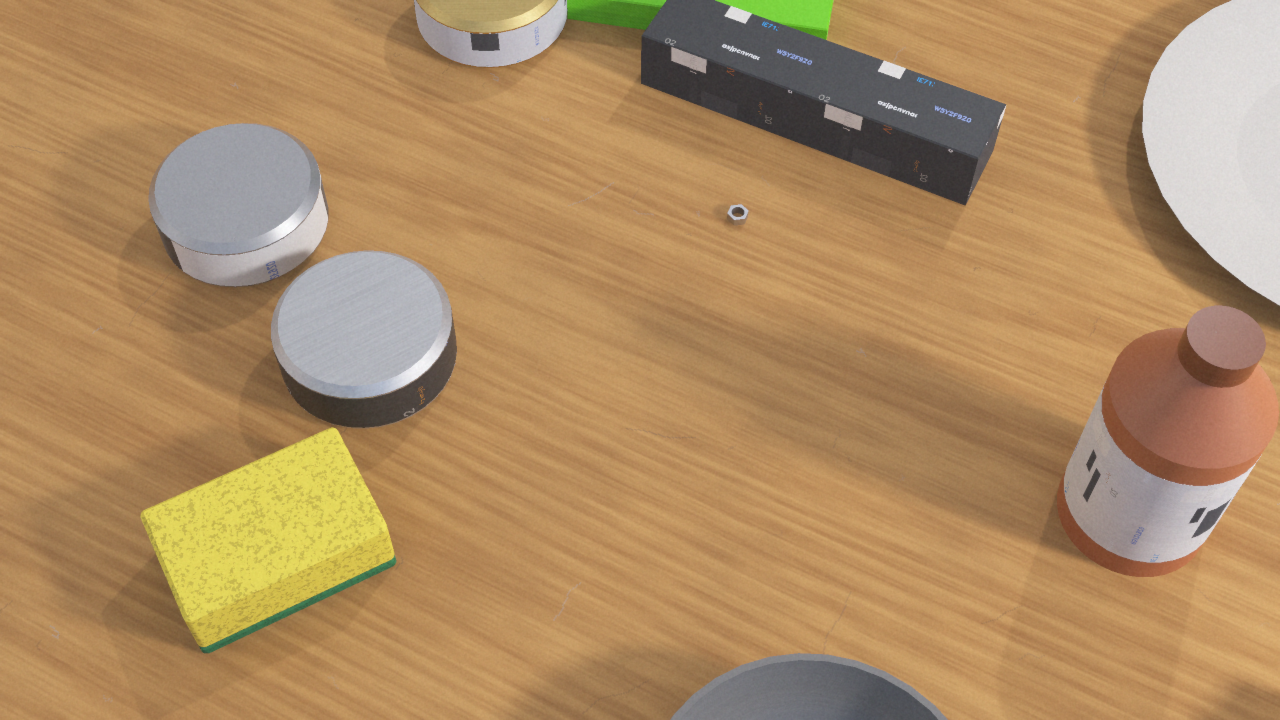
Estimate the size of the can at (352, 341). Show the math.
True size ≈ 8.3 cm
Endpoints: (277, 361), (452, 317)
Size in pixels = √((452 - 277)² + (361 - 317)²) = 180 px
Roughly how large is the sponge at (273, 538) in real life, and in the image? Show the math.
True size ≈ 9.2 cm
Endpoints: (169, 584), (371, 495)
Size in pixels = √((371 - 169)² + (584 - 495)²) = 221 px
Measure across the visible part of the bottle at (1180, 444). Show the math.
True size ≈ 6.7 cm
Endpoints: (1100, 393), (1242, 483)
Size in pixels = √((1242 - 1100)² + (483 - 393)²) = 168 px
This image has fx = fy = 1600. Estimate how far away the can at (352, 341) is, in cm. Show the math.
Distance from the camera = focal length · true size / size in pixels = 1600 · 8.3 / 180 = 73.8 cm
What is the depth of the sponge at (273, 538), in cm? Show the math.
Distance from the camera = focal length · true size / size in pixels = 1600 · 9.2 / 221 = 66.6 cm
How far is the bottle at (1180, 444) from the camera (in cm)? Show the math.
Distance from the camera = focal length · true size / size in pixels = 1600 · 6.7 / 168 = 63.8 cm
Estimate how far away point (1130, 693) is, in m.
0.68
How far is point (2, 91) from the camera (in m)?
0.88
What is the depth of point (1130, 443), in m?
0.65
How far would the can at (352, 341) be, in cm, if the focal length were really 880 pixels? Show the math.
Distance from the camera = focal length · true size / size in pixels = 880 · 8.3 / 180 = 40.6 cm
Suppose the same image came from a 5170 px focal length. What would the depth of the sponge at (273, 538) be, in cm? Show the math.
Distance from the camera = focal length · true size / size in pixels = 5170 · 9.2 / 221 = 215.2 cm
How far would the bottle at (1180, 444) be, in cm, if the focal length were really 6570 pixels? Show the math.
Distance from the camera = focal length · true size / size in pixels = 6570 · 6.7 / 168 = 262.0 cm
